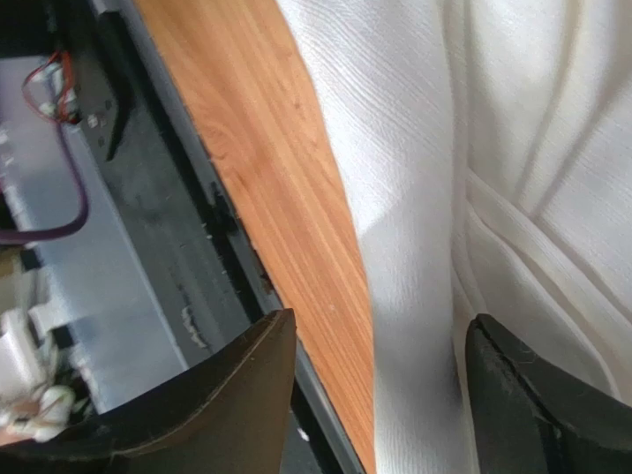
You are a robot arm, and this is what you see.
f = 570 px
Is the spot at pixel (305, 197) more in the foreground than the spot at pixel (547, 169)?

No

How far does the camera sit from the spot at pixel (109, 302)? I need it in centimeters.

Approx. 52.7 cm

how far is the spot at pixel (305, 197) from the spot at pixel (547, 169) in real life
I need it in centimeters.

Approx. 11.0 cm

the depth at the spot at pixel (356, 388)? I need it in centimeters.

Approx. 23.2 cm

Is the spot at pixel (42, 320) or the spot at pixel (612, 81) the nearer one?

The spot at pixel (612, 81)

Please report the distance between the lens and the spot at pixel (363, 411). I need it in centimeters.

Approx. 23.4 cm

